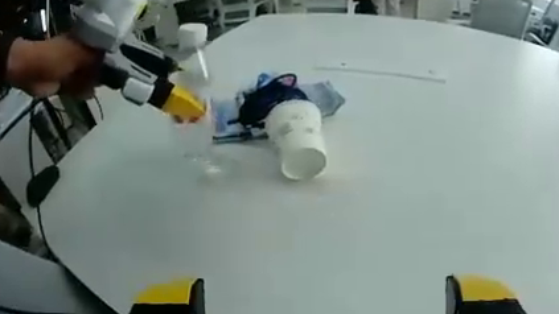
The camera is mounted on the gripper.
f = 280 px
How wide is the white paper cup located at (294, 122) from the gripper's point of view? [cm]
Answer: 5.8 centimetres
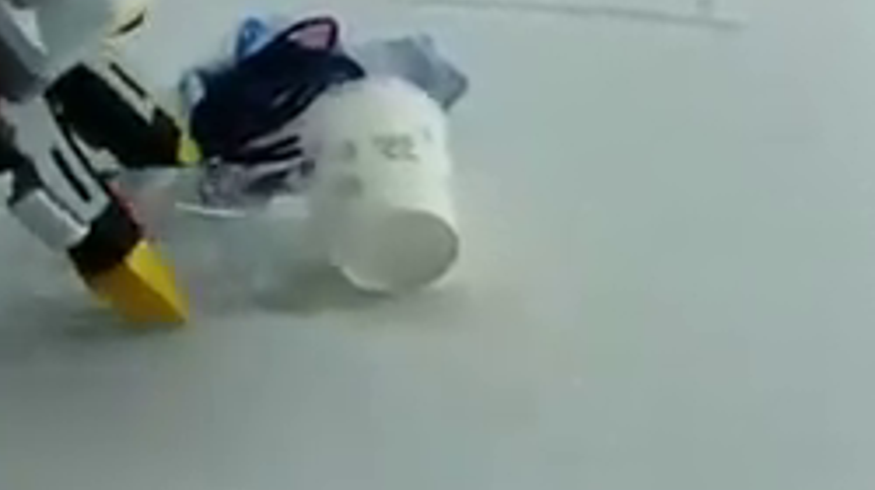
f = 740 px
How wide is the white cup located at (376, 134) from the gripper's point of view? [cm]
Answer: 6.1 centimetres
